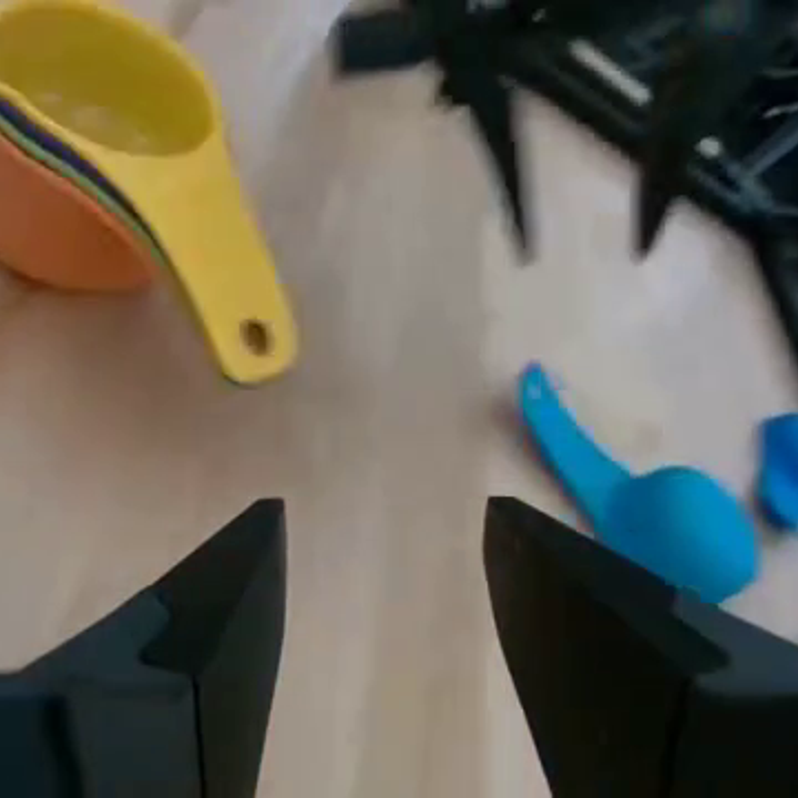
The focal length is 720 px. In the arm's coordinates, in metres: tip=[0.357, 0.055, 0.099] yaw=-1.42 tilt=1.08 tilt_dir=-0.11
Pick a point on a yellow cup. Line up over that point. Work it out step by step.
Yellow cup: pixel (91, 89)
Where the gripper would land: (163, 707)
Gap right in the image: about -0.065 m
Gap up in the image: about 0.174 m
Image right, in the arm's axes = (cos(yaw), sin(yaw)) = (cos(-1.42), sin(-1.42)) = (0.150, -0.989)
Image up, in the arm's axes = (-sin(yaw), cos(yaw)) = (0.989, 0.150)
Move = gap right * image right + gap up * image up = -0.065 * (0.150, -0.989) + 0.174 * (0.989, 0.150) = (0.162, 0.090) m
Target = tip + move = (0.357, 0.055) + (0.162, 0.090) = (0.519, 0.145) m
Length of the move = sqrt(0.162^2 + 0.090^2) = 0.185 m
Lined up already (within 0.02 m)? 0.185 >= 0.02, so no
